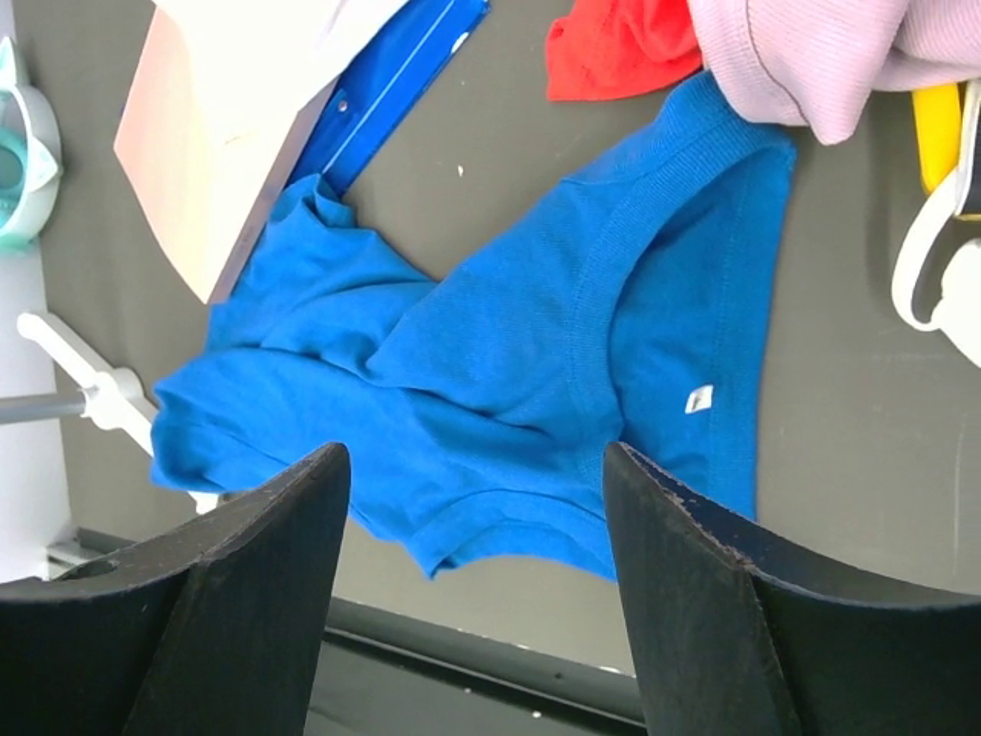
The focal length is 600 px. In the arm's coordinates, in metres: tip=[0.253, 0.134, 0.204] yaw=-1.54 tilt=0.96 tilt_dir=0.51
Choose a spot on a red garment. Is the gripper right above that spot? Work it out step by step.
Red garment: pixel (615, 49)
Going straight down, the gripper lands at: (679, 397)
Error right in the picture ≈ -0.033 m
Error up in the picture ≈ 0.175 m
Picture right, in the arm's axes = (cos(yaw), sin(yaw)) = (cos(-1.54), sin(-1.54)) = (0.031, -1.000)
Picture up, in the arm's axes = (-sin(yaw), cos(yaw)) = (1.000, 0.031)
Move = error right · picture right + error up · picture up = -0.033 · (0.031, -1.000) + 0.175 · (1.000, 0.031) = (0.174, 0.038) m
New position = tip + move = (0.253, 0.134) + (0.174, 0.038) = (0.427, 0.172) m
Distance to move = √(0.174² + 0.038²) = 0.178 m
Lined up (within 0.02 m)? 0.178 ≥ 0.02, so no
